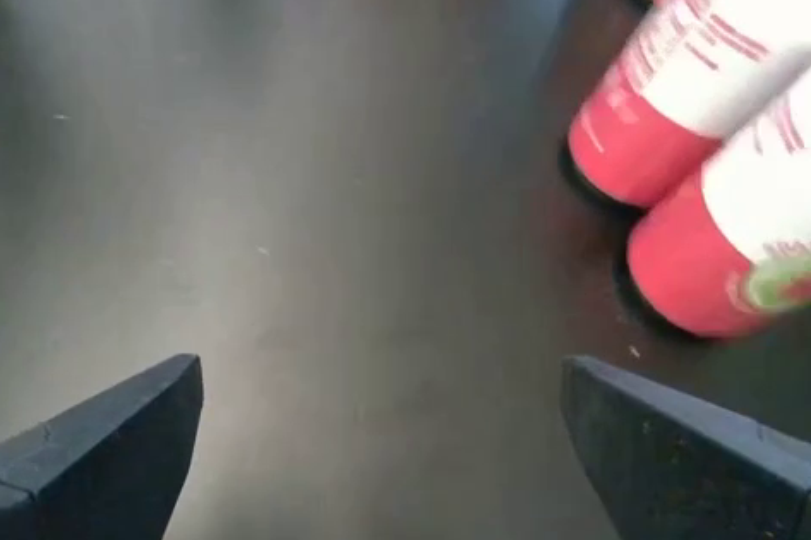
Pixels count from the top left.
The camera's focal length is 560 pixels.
What lateral and vertical jog brings the TCP onto the line toward the can at (727, 38)? Use a full sentence.
Answer: The lateral and vertical move bringing the gripper in line with the can at (727, 38) is 12.0 cm to the right and 7.1 cm up.
What's the approach distance from the fingertips to the can at (727, 38)? Use a full sentence.
Answer: In the gripper's forward direction, the gap from the tips to the can at (727, 38) measures 10.7 cm.
